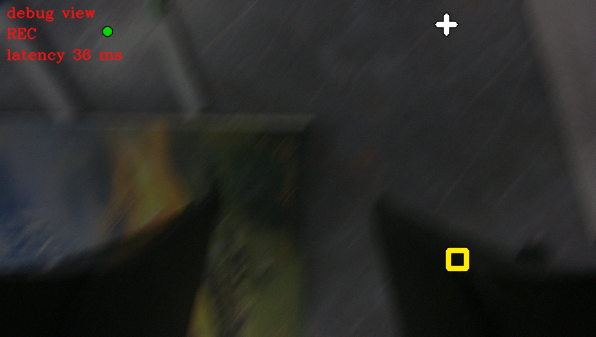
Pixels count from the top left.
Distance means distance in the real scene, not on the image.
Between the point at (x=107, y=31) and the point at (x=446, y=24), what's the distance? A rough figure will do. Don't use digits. Eighteen centimetres.
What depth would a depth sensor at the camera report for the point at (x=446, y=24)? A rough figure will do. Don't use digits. Sixteen centimetres.
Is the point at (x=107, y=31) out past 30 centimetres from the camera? Nope.
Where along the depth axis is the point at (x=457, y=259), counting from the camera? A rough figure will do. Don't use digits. Seven centimetres.
